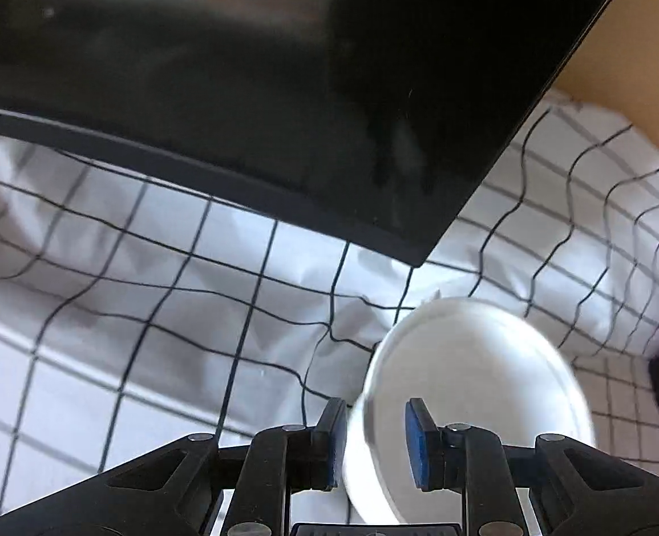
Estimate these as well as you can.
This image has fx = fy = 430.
How far would I have to move to get from the table seen at (116, 328) to point (300, 45) in a straight line?
A. 5.6 inches B. 7.9 inches C. 11.1 inches

A

How far is point (374, 305) from point (587, 301)?
A. 6.7 inches B. 10.4 inches

A

Depth estimate for the table seen at (116, 328), please.
A. 12.7 inches B. 7.0 inches C. 3.9 inches D. 2.2 inches

B

What depth does the camera see point (437, 207) at?
A. 11.5 inches B. 6.8 inches C. 19.4 inches

B

Could you tell me how far apart point (287, 19) and point (437, 207) really are?
A. 7.8 inches B. 3.8 inches

B

what is the distance from camera to point (658, 427) minus the distance to point (374, 305)
A. 1.8 inches B. 0.8 inches

A

depth from camera for point (362, 270)
A. 17.6 inches B. 10.6 inches C. 29.4 inches

B

